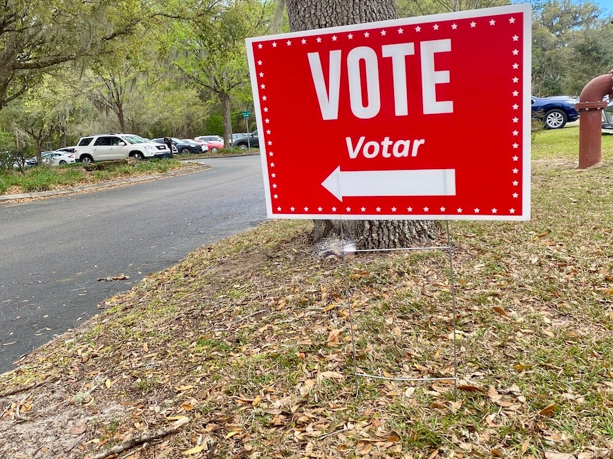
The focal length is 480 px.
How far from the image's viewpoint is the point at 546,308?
291 cm

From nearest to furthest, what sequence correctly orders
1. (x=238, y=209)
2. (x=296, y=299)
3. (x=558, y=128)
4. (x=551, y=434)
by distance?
(x=551, y=434)
(x=296, y=299)
(x=238, y=209)
(x=558, y=128)

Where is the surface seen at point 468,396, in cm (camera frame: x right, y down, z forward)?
(74, 77, 227)

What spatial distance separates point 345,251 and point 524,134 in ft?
3.18

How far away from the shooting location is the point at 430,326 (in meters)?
2.85

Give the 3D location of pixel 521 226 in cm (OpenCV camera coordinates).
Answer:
(192, -3, 447)

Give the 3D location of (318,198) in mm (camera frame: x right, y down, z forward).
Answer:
(53, -150, 2331)

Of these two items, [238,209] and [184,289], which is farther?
[238,209]

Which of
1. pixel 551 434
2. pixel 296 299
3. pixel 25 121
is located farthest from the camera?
pixel 25 121

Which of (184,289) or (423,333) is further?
(184,289)

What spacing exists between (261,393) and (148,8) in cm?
1537

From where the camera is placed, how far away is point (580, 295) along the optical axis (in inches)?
119

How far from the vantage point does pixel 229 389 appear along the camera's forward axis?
2566 mm

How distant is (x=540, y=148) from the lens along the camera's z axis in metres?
12.3

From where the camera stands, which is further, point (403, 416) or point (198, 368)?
point (198, 368)

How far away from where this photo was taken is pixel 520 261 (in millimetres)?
3599

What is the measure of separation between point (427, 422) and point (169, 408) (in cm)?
132

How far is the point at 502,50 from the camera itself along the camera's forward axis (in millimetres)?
1948

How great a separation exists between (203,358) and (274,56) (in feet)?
5.95

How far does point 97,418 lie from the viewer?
2.57 metres

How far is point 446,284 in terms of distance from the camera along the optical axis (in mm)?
3290

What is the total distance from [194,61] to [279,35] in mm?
27475

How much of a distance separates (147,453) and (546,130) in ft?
59.4
